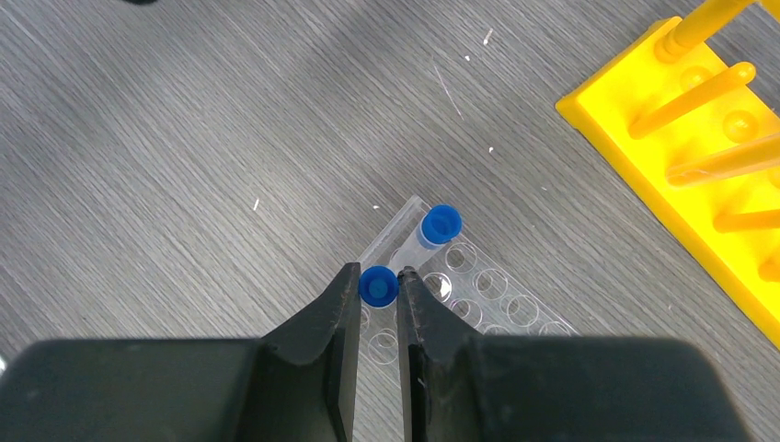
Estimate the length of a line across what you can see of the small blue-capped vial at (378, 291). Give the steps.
True size ~ 1.3 cm
Edge pixels: (378, 266), (378, 308)
Apparent size = 308 - 266 = 42 px
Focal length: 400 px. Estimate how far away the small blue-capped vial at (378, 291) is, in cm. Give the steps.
Distance from the camera = focal length * true size / apparent size = 400 * 1.3 / 42 = 12.4 cm
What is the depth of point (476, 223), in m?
0.22
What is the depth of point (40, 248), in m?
0.23
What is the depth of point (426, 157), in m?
0.23
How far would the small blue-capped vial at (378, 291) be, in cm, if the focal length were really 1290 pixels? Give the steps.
Distance from the camera = focal length * true size / apparent size = 1290 * 1.3 / 42 = 39.9 cm
